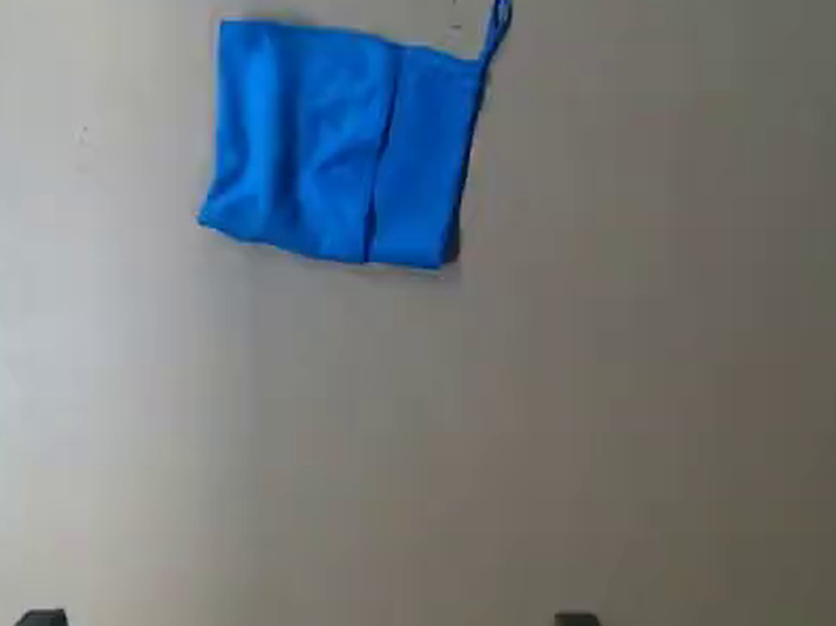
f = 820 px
Straight-line range from the fingertips to the blue cloth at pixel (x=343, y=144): 43.3 cm.
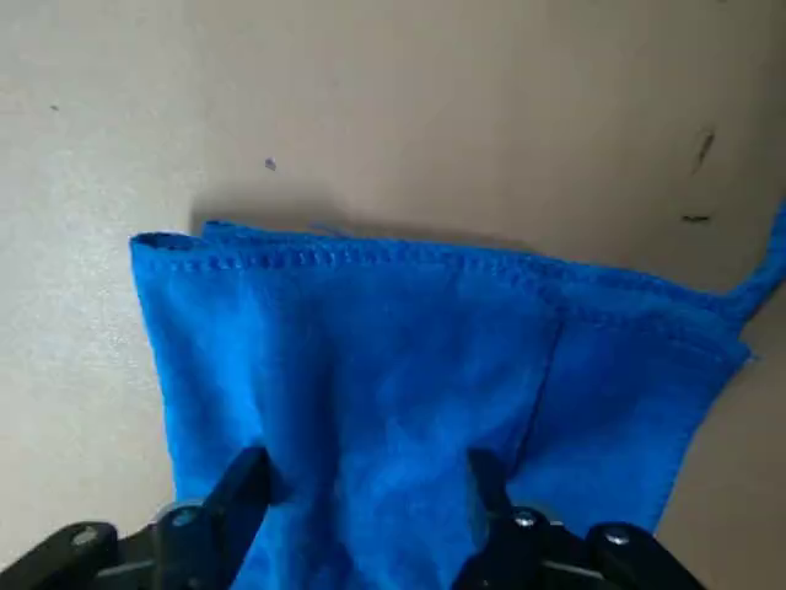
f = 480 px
Straight-line range from the fingertips to the blue cloth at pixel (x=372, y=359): 4.0 cm.
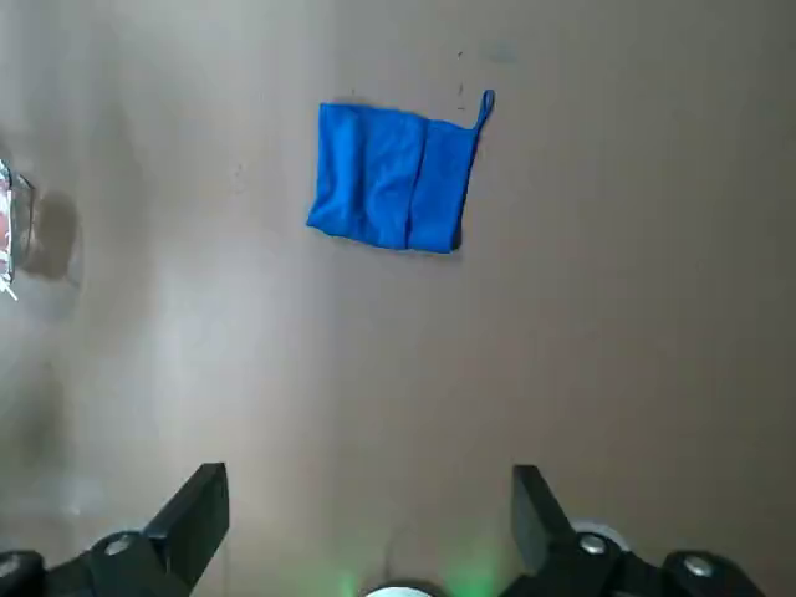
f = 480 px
Straight-line range from the fingertips to the blue cloth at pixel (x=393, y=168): 43.4 cm.
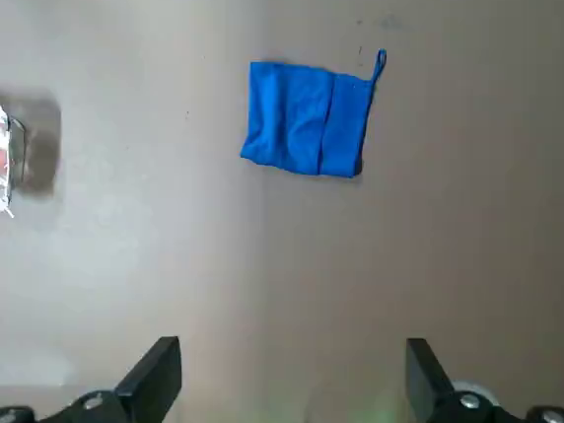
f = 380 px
Straight-line range from the fingertips to the blue cloth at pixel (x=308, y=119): 43.3 cm.
